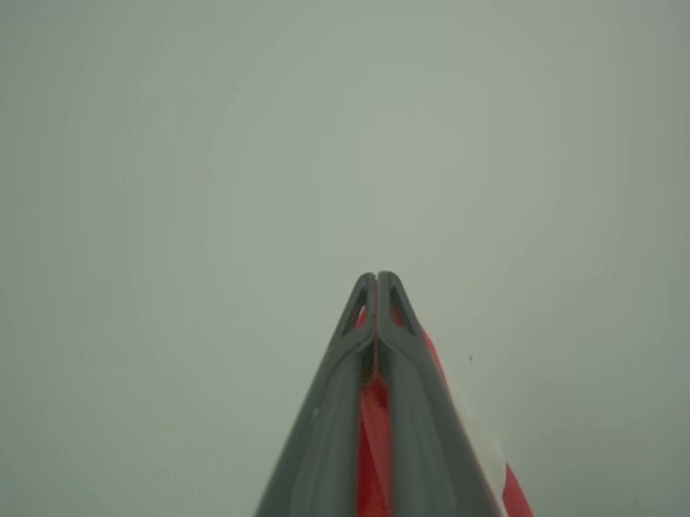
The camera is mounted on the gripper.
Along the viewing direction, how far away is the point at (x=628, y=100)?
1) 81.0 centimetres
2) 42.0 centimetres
2)
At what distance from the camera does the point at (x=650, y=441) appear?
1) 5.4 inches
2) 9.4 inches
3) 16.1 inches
3)
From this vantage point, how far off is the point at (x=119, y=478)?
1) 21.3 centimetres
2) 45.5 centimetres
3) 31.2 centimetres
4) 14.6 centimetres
2)
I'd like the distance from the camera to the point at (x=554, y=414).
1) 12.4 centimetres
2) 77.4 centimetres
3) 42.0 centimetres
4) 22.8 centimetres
3)
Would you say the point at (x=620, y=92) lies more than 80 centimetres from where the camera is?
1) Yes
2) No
2)
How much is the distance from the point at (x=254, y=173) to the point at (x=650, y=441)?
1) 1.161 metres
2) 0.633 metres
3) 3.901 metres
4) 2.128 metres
2)
